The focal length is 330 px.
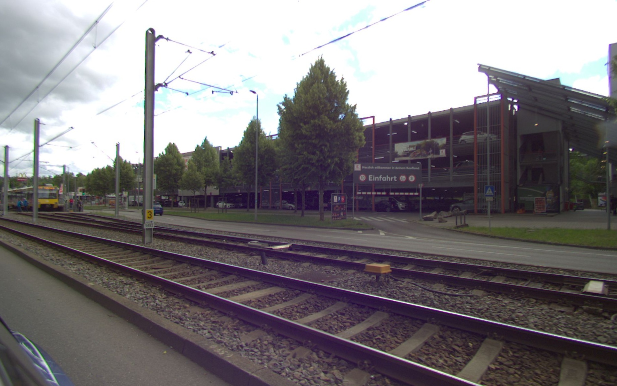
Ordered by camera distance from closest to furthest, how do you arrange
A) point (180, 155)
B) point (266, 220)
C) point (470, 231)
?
point (470, 231) → point (266, 220) → point (180, 155)

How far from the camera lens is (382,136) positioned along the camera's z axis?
46.7 metres

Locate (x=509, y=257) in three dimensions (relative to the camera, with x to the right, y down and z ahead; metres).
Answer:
(5.64, 1.75, 9.36)

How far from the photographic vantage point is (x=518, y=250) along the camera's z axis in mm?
11763

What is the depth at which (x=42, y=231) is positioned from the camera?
1668cm

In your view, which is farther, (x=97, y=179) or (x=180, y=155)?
(x=97, y=179)

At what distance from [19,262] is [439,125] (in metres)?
41.4

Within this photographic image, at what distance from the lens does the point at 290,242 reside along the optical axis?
1205cm

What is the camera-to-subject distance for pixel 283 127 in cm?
2633

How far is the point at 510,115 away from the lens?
36706 mm

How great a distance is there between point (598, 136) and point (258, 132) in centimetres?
3578

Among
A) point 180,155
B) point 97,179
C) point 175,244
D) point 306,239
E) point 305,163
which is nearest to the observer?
point 175,244

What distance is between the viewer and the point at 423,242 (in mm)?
14038

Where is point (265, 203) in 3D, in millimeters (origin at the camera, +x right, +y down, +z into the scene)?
(-7073, 1627, 54460)

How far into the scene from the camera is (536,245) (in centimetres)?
1482

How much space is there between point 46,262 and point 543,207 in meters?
35.5

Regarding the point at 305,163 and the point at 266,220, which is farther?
the point at 266,220

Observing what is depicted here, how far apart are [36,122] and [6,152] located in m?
16.3

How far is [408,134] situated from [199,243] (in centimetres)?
3983

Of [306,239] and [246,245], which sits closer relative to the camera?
[246,245]

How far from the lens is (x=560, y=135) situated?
36.0 metres

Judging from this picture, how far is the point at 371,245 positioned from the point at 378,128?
3295 cm

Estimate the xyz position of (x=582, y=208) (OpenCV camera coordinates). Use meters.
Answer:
(36.92, 2.01, 45.20)
